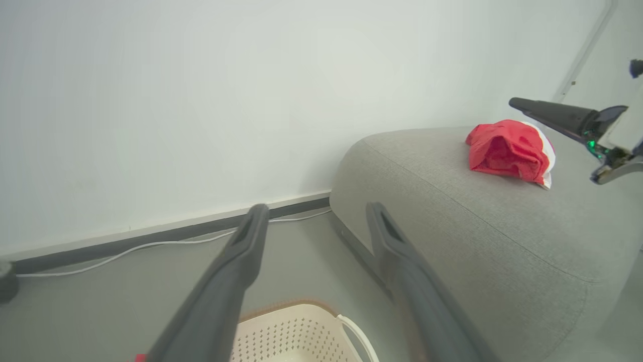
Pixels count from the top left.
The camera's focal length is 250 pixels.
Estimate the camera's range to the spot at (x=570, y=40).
110.5cm
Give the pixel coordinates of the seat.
(x=452, y=210)
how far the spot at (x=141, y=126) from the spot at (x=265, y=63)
29.5cm
